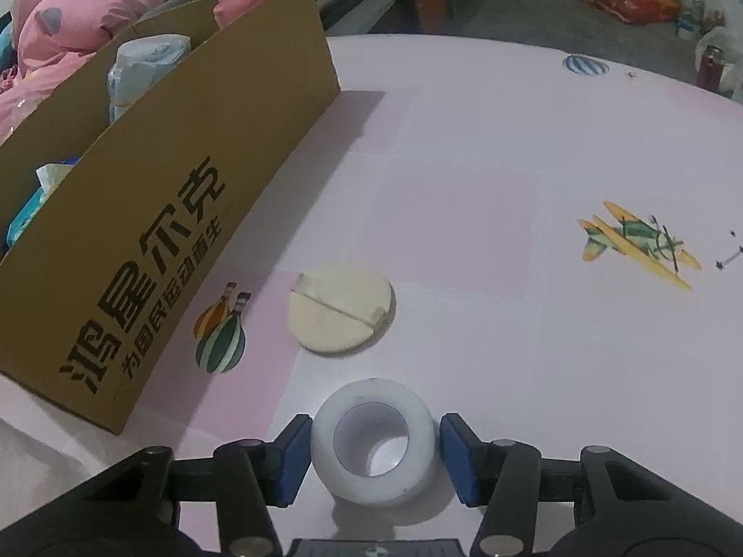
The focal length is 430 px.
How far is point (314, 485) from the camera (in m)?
0.166
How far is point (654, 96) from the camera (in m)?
0.246
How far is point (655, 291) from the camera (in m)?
0.174
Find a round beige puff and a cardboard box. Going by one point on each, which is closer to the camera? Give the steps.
Round beige puff: pixel (339, 305), depth: about 20.3 cm
Cardboard box: pixel (78, 310), depth: about 15.9 cm
Depths: 15.9 < 20.3
Answer: cardboard box
